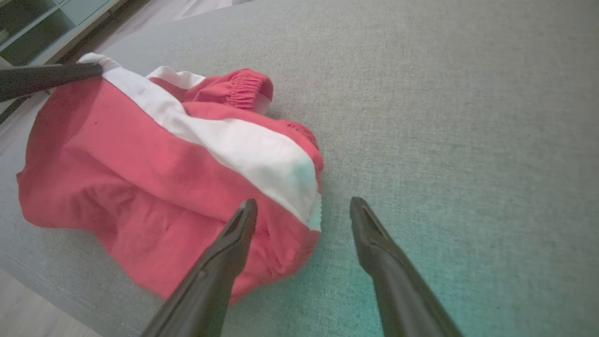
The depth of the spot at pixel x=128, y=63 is 34.0 centimeters.
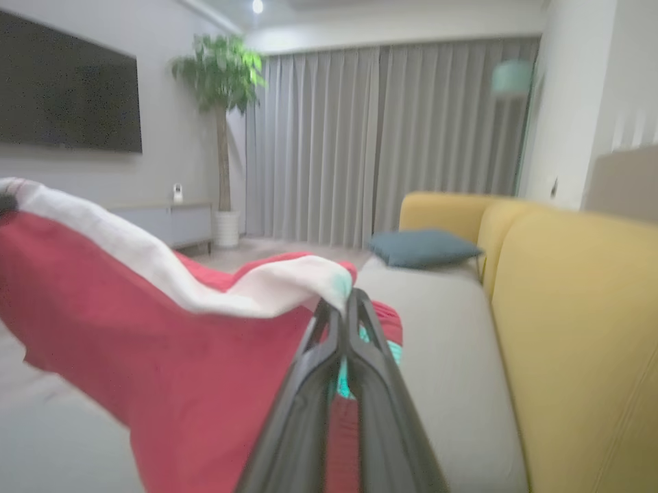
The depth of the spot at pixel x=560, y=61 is 214.7 centimeters.
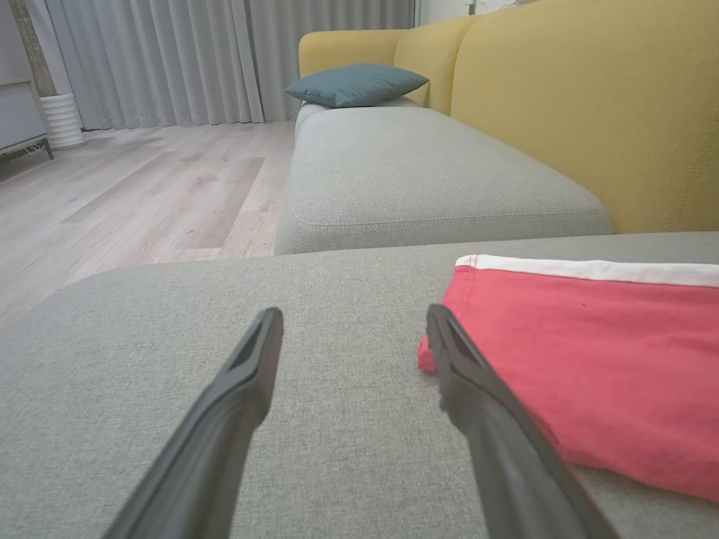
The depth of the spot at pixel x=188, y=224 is 140.3 centimeters.
